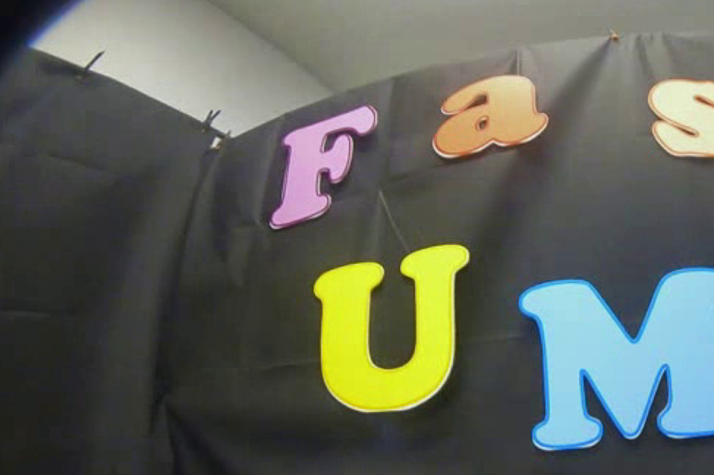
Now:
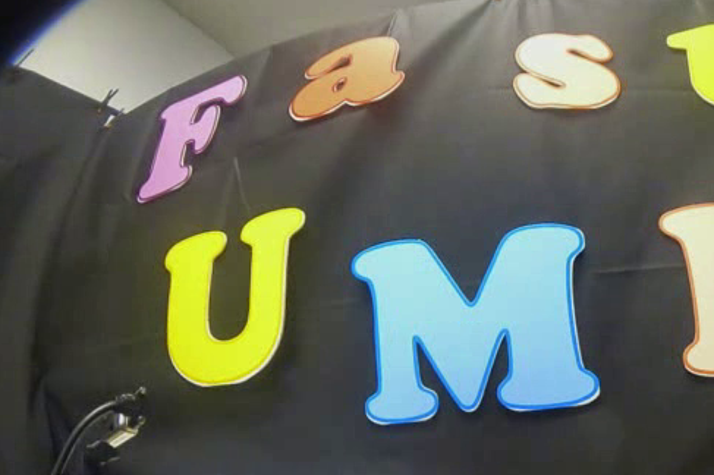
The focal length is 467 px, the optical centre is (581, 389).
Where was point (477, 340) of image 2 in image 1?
[640, 374]
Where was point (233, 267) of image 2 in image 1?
[395, 299]
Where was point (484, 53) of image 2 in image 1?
[617, 97]
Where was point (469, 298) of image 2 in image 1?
[632, 335]
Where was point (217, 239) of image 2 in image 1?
[373, 271]
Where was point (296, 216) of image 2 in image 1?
[460, 253]
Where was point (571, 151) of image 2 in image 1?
[710, 197]
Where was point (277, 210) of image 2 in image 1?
[438, 245]
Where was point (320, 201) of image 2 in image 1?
[479, 238]
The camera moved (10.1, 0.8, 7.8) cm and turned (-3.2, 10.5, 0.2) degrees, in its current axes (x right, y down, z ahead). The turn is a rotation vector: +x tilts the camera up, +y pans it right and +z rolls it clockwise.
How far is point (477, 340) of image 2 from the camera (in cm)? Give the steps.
In image 1: (640, 374)
Lens distortion: too large to triangulate
Depth: about 59.8 cm
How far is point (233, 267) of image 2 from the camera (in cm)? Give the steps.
In image 1: (395, 299)
Lens distortion: too large to triangulate
Depth: about 55.9 cm
